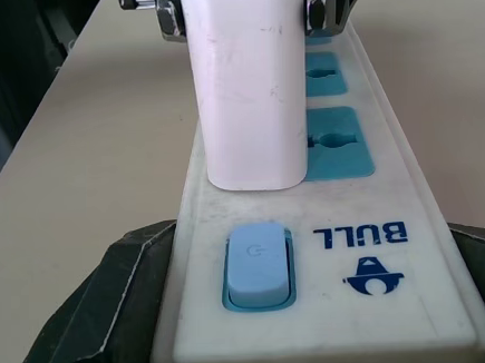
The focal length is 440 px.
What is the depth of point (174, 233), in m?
0.09
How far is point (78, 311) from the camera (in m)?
0.06
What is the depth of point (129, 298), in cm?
6.6
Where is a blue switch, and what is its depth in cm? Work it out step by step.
Position in the image: (258, 272)
Edges: (225, 266), (290, 266)
Size in pixels = 290 − 225 = 65 px
Actual size ≈ 1.1 cm
Distance = focal length × actual size / size in pixels = 440 × 1.1 / 65 = 7.4 cm
